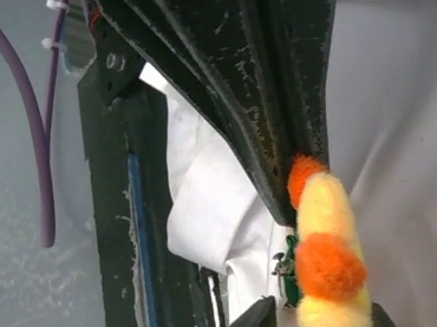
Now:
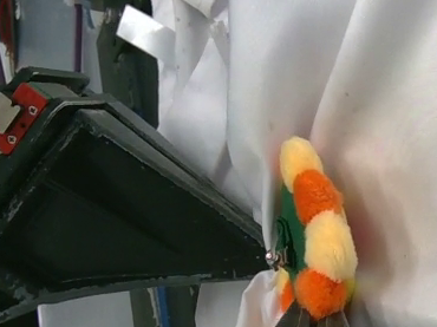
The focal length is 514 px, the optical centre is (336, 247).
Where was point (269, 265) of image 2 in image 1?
hidden
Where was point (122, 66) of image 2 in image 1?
[115, 109]
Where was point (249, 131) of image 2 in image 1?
hidden
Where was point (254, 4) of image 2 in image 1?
hidden
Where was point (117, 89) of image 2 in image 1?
[106, 130]
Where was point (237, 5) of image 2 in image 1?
hidden
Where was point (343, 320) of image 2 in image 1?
on the gripper
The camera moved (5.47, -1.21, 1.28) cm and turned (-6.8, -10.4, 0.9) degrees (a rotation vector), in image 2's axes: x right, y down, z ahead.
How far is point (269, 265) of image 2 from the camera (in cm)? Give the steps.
Same point in image 1: hidden, so can't triangulate
Depth: about 18.1 cm
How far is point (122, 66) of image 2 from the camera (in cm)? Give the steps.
Same point in image 1: (115, 109)
Lens distortion: small
Without the rotation = (115, 109) rotated by (6.8, 10.4, -0.9) degrees = (210, 54)
Disparity in x = 210 - 122 = 88 px
Pixels from centre = 210 - 336 = -126 px
Depth = (focal length * move right - pixels from centre * move ahead) / disparity = (514 * 5.47 - (-126) * 1.28) / 88 = (2811.58 - (-161.28)) / 88 = 2972.86 / 88 = 33.8 cm
